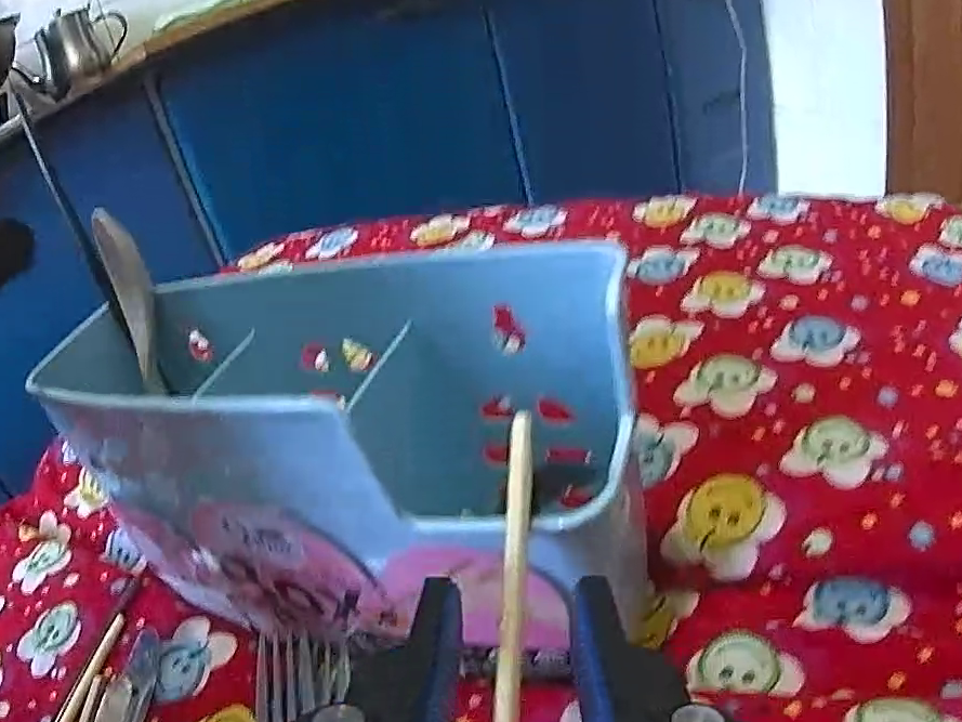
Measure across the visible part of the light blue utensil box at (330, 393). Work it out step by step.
Actual size ≈ 10.9 cm
Endpoints: (322, 264), (347, 627)
Apparent size = √((347 − 322)² + (627 − 264)²) = 364 px
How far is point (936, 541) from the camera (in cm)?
18.8
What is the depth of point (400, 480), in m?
0.191
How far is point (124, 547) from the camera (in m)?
0.296
